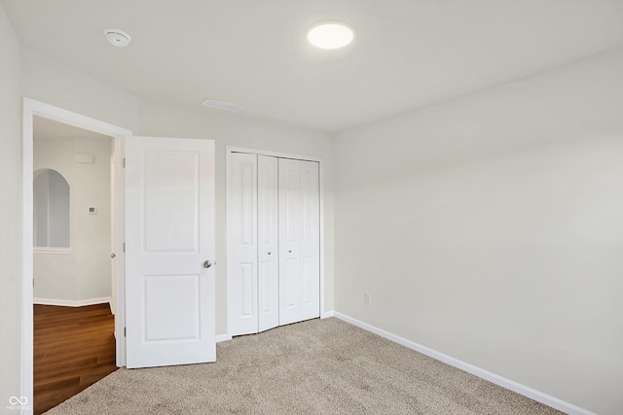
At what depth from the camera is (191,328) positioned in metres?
2.88

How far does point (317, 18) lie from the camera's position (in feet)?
5.63

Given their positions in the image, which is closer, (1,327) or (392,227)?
(1,327)

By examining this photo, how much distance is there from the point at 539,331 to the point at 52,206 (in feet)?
23.0

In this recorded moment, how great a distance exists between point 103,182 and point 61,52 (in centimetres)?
323

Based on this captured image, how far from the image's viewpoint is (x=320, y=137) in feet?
13.6

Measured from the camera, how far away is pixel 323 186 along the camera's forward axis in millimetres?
4191

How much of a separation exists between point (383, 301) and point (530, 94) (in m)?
2.41

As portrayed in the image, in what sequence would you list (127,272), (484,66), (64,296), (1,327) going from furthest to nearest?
1. (64,296)
2. (127,272)
3. (484,66)
4. (1,327)

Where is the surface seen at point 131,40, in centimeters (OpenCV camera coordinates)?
(-110, -102, 192)

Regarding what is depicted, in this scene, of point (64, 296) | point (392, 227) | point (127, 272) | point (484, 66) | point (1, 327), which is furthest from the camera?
point (64, 296)

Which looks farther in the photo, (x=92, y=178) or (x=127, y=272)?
(x=92, y=178)

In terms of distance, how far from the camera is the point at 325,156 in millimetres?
4207

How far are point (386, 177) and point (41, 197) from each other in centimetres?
585

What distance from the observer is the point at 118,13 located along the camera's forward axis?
1660 mm

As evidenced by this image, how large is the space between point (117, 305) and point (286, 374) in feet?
5.45

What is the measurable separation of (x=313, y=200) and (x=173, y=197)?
180cm

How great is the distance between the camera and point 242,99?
2957 millimetres

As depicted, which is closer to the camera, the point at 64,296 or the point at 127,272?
the point at 127,272

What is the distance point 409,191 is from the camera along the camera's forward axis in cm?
327

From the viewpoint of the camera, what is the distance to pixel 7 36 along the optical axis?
1.69 metres

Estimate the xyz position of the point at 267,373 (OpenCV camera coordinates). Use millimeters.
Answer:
(-380, 1429, 2703)

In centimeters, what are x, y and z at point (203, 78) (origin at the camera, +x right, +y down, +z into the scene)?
(-85, -102, 249)
